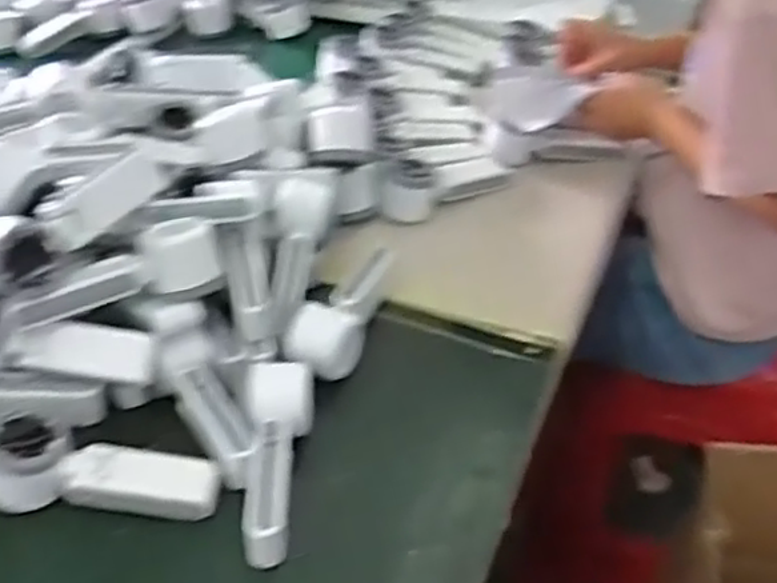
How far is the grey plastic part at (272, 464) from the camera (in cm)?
65.2
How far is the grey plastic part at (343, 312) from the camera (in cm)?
79.3
